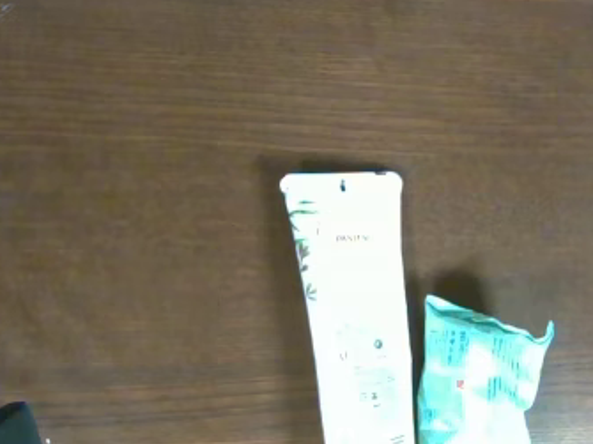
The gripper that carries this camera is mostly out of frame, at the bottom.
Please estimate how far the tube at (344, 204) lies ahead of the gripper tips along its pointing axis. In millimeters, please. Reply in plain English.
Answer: Depth-wise, along the approach, the tube at (344, 204) lies in front of the fingers by 241 millimeters.
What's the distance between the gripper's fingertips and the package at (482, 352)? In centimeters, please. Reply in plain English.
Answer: The distance separating the package at (482, 352) from the fingertips is 25.1 centimeters.
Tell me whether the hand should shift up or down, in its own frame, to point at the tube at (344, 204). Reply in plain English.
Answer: To aim directly at the tube at (344, 204), the end effector must shift, in its own frame, down.
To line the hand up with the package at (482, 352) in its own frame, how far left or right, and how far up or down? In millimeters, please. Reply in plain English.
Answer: To center the package at (482, 352) on the tool axis, the gripper moves 86 millimeters to the right and 136 millimeters down.
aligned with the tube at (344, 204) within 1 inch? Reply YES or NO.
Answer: NO
